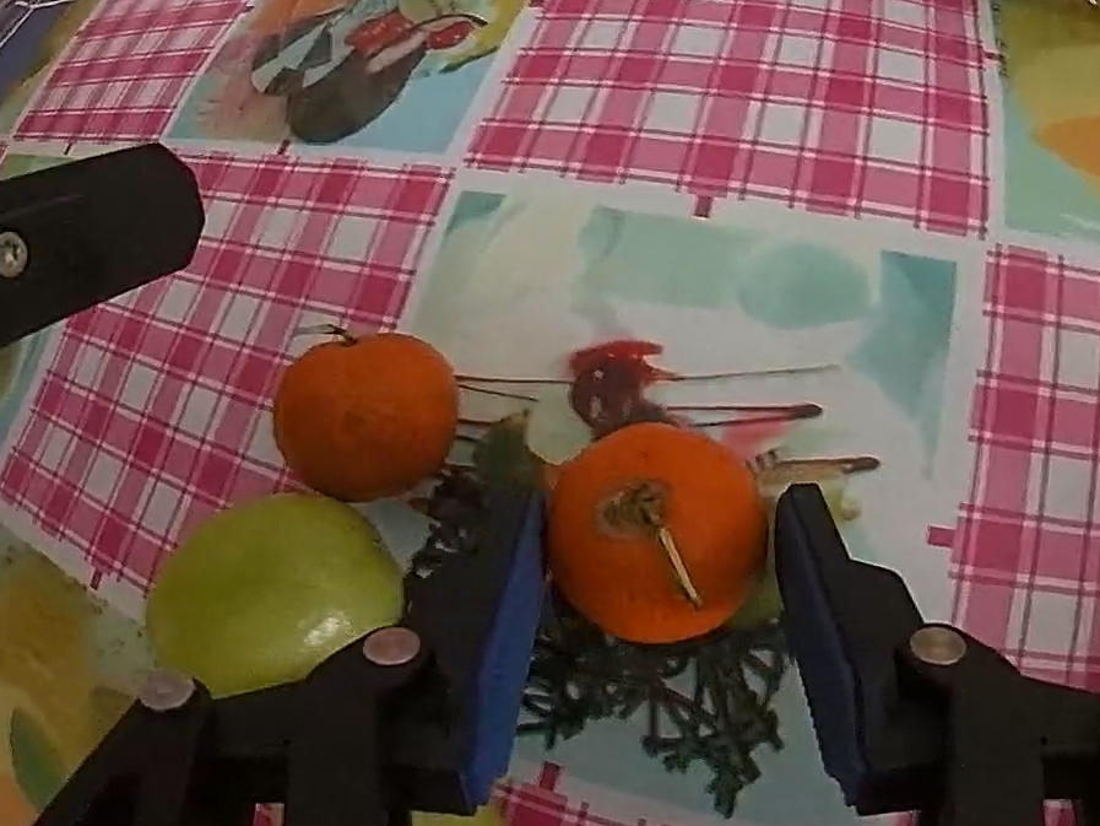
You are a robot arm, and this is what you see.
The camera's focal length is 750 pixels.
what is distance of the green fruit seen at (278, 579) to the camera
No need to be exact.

about 4 inches

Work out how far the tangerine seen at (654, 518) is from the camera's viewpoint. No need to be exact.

about 4 inches

